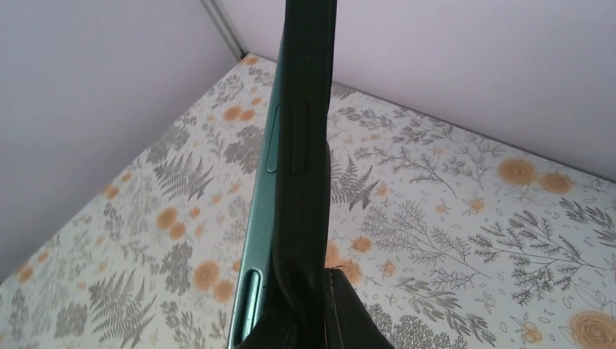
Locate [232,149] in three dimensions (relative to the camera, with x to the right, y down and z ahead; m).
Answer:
(-0.140, -0.051, 0.572)

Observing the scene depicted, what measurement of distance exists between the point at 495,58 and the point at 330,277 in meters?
0.35

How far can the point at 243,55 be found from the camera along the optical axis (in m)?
0.77

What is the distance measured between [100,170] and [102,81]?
0.630 ft

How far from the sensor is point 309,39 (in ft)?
0.25

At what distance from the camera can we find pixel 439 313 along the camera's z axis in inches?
12.93

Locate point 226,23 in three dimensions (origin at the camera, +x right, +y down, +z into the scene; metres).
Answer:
(-0.190, -0.351, 0.709)

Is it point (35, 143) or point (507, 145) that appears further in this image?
point (35, 143)

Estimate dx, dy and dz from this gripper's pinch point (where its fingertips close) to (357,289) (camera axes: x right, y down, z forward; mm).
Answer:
(55, 99, 274)

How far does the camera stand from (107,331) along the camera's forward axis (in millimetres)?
448

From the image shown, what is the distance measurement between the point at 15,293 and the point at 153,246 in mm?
291

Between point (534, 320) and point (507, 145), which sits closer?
point (534, 320)

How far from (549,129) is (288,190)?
400 mm

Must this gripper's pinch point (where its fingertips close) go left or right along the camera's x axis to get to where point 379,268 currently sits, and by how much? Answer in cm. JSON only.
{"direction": "right", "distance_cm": 8.2}

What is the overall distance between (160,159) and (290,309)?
24.88 inches

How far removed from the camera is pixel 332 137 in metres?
0.51

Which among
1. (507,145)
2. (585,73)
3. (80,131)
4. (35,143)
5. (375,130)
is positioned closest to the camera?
(585,73)

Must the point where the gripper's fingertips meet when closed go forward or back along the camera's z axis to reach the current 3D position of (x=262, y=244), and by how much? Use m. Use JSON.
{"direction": "back", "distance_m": 0.024}

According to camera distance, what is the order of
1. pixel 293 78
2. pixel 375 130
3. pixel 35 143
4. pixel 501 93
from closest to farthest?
pixel 293 78
pixel 501 93
pixel 375 130
pixel 35 143

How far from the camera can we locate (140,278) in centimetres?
48.1

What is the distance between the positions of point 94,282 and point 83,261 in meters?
0.06

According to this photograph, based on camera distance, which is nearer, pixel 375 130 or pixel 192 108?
pixel 375 130

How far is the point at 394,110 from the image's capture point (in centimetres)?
49.7

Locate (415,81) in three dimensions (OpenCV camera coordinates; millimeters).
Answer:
(151, -136, 443)

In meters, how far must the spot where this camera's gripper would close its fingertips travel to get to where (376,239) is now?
0.31

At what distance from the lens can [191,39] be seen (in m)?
0.68

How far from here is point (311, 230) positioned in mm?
69
